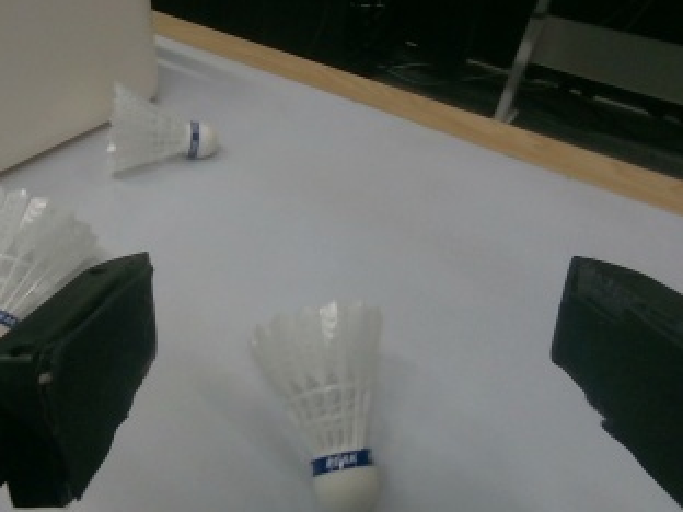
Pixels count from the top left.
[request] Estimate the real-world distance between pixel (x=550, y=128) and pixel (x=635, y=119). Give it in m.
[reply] ~0.379 meters.
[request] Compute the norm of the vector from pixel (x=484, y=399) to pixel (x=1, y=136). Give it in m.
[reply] ~0.342 meters.
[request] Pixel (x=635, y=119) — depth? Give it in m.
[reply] ~1.893 meters.
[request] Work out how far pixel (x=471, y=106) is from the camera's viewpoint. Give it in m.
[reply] ~1.853 meters.
